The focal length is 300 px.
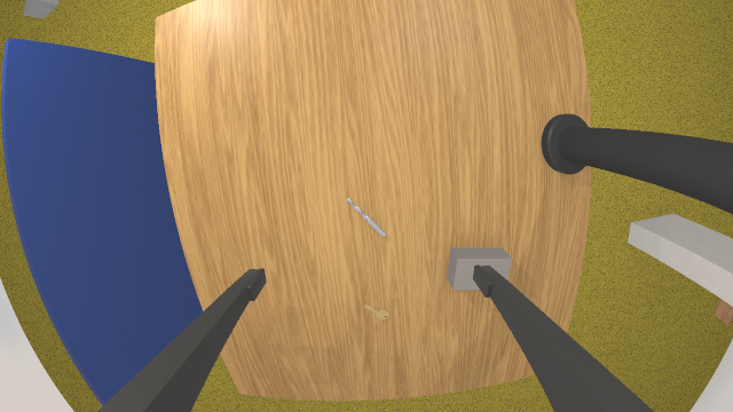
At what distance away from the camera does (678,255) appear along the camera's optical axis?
2.548ft

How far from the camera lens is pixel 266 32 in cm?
35.6

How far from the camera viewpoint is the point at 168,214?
0.645 metres

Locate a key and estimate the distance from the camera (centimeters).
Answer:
[378,313], 45.1 centimeters

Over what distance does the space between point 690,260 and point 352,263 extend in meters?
1.398

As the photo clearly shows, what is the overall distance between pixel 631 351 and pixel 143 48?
3420 millimetres

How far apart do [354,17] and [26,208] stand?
0.579 metres

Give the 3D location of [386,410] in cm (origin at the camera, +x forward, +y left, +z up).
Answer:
(143.7, -11.4, -116.7)

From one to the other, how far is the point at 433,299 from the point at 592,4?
4.895 ft

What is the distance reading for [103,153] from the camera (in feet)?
1.410

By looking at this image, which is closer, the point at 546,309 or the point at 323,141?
the point at 323,141

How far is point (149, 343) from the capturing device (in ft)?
1.623

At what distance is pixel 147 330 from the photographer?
49.9cm

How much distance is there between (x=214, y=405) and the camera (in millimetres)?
1520

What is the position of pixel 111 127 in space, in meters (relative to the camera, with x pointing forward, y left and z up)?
(0.449, 0.528, 0.163)

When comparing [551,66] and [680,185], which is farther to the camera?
[551,66]

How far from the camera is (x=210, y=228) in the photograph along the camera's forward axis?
430mm

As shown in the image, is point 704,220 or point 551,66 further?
point 704,220

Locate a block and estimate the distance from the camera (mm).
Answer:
(470, 258), 385 mm
